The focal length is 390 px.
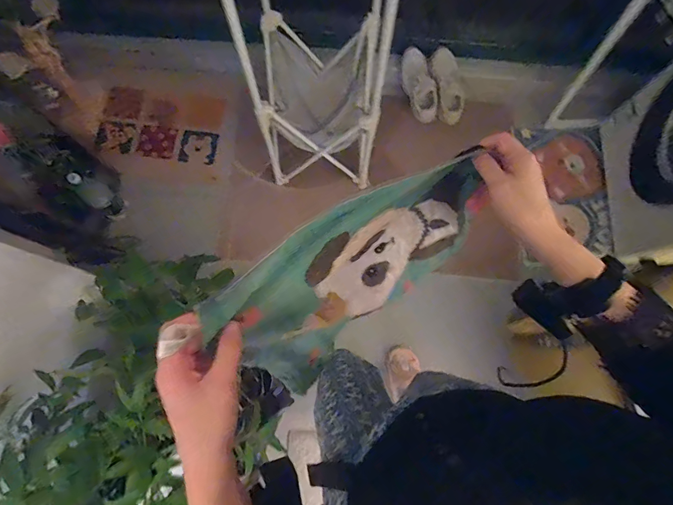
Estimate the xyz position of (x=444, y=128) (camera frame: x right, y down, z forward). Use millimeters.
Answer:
(462, -525, 1692)

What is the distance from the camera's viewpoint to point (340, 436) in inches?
24.70

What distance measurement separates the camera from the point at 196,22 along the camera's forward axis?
1552 millimetres

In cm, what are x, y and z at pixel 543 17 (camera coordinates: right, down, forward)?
(72.8, -82.3, 140.6)

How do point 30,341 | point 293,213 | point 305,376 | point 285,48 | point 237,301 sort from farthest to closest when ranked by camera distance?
point 293,213 → point 285,48 → point 30,341 → point 305,376 → point 237,301

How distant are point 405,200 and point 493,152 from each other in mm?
108

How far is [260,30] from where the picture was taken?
4.260 feet

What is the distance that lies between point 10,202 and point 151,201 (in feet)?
1.621

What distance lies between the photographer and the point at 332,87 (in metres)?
1.560

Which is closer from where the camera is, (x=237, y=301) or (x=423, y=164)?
(x=237, y=301)

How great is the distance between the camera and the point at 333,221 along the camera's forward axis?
0.409m

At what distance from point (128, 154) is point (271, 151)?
0.702 meters

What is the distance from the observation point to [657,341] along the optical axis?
13.76 inches

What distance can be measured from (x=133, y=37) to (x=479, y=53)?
1.391m

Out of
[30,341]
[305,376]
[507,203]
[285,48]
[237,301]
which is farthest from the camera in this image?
[285,48]

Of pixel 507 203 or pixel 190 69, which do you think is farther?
pixel 190 69

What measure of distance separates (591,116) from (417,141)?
0.687 metres

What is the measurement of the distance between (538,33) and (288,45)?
915mm

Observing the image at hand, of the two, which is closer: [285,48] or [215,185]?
[285,48]

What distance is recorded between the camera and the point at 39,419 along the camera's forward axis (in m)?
0.612

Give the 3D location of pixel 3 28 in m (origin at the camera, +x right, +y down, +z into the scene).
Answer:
(-1.161, -0.780, 1.437)

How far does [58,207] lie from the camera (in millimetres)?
1323

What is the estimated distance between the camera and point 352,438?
613mm
